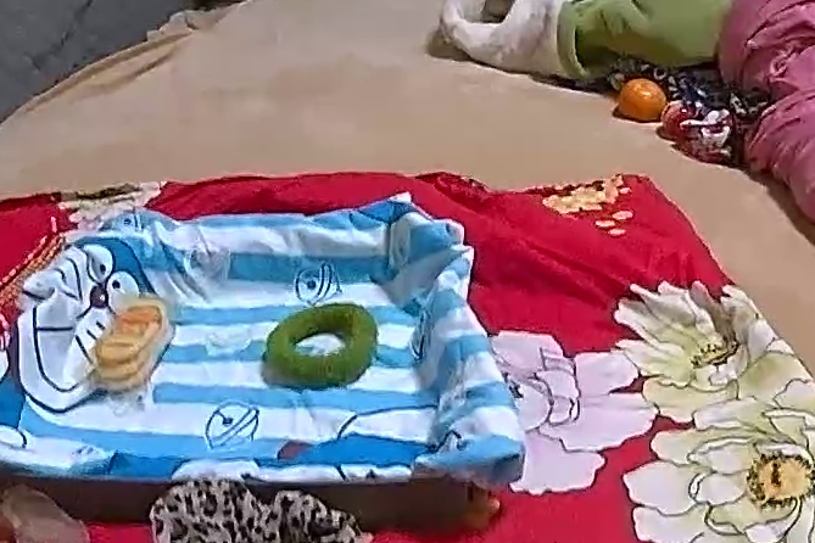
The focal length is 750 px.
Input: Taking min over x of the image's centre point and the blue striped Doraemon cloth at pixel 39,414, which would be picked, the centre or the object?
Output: the object
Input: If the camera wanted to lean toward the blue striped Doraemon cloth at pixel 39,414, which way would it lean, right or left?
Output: left
